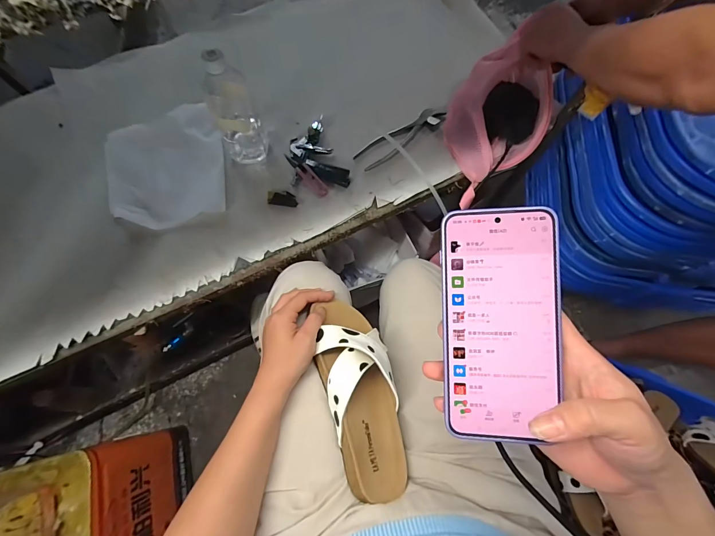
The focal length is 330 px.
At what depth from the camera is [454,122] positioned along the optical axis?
589 mm

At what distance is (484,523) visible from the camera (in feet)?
1.065

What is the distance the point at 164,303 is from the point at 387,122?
0.524 metres

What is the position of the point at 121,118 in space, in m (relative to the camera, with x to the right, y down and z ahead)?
(-0.452, -0.286, 0.631)

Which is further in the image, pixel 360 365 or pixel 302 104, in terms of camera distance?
pixel 302 104

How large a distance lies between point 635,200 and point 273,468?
0.697 m

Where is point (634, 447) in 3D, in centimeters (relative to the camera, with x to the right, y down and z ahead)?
(16.0, 10.4, 19.1)

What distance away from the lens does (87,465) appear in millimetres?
555

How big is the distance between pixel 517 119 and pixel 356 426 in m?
0.554

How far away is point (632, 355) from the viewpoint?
2.611ft

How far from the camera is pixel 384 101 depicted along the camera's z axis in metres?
0.664

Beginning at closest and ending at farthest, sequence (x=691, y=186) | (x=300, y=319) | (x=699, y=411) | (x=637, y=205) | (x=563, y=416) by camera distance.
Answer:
(x=563, y=416) < (x=300, y=319) < (x=691, y=186) < (x=637, y=205) < (x=699, y=411)

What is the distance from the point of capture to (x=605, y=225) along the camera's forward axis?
0.648 m

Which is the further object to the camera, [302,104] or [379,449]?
[302,104]

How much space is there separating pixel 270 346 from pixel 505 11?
1712mm

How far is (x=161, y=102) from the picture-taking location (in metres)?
0.642

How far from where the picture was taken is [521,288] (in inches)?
9.19

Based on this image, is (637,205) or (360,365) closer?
(360,365)

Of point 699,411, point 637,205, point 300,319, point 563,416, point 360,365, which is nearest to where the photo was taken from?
point 563,416

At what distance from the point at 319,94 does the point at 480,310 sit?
558 mm

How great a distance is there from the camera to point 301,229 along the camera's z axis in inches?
21.28

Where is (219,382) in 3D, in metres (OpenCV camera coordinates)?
(-0.392, 0.324, 0.936)

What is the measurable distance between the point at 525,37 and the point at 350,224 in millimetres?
400
